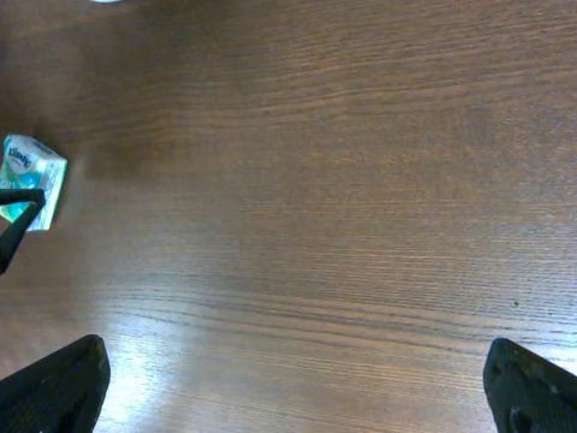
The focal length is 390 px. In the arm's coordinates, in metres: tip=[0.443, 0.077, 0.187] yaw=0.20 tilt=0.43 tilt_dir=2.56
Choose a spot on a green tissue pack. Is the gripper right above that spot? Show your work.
Green tissue pack: pixel (31, 164)
Going straight down, the gripper lands at: (381, 231)
Offset right in the image ≈ -0.301 m
Offset up in the image ≈ 0.047 m
Image right, in the arm's axes = (cos(yaw), sin(yaw)) = (cos(0.20), sin(0.20)) = (0.980, 0.199)
Image up, in the arm's axes = (-sin(yaw), cos(yaw)) = (-0.199, 0.980)
Move = offset right * image right + offset up * image up = -0.301 * (0.980, 0.199) + 0.047 * (-0.199, 0.980) = (-0.304, -0.014) m
Goal = tip + move = (0.443, 0.077) + (-0.304, -0.014) = (0.139, 0.063) m
Length of the move = sqrt((-0.304)^2 + (-0.014)^2) = 0.304 m
Lined up (within 0.02 m)? 0.304 >= 0.02, so no
